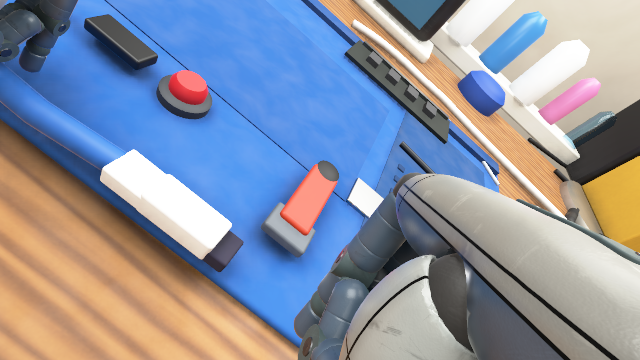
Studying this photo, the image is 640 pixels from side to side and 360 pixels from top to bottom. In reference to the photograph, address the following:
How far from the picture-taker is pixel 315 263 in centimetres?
31.8

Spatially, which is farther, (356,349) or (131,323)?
(131,323)

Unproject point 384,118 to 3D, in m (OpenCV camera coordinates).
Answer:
(0.110, -0.105, 0.578)

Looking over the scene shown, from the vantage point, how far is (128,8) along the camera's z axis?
37.1cm

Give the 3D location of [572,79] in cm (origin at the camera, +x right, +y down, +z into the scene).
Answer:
(125.7, -50.0, 168.3)

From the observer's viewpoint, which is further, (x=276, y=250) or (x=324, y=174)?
(x=324, y=174)

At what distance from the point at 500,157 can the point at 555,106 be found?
0.551 meters

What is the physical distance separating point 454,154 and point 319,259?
1.463 ft

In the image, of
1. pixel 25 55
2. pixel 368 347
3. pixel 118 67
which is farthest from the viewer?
pixel 118 67

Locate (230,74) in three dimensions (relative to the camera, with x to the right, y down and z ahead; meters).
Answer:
(-0.108, -0.127, 0.407)

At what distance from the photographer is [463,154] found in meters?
0.688

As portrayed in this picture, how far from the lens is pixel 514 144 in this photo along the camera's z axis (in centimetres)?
101.0

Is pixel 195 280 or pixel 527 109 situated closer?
pixel 195 280

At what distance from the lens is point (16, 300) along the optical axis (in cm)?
19.4

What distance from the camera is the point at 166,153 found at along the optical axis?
29.5 cm

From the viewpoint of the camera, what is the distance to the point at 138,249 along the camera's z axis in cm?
24.7

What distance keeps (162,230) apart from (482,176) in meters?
0.616

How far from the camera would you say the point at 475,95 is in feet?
3.190

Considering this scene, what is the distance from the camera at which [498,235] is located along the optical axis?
0.239 feet

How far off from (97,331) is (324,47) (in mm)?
542

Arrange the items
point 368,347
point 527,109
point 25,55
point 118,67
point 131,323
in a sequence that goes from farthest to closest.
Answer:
point 527,109 > point 118,67 > point 25,55 > point 131,323 > point 368,347

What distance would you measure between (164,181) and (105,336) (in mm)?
102

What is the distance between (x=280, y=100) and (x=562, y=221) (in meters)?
0.389
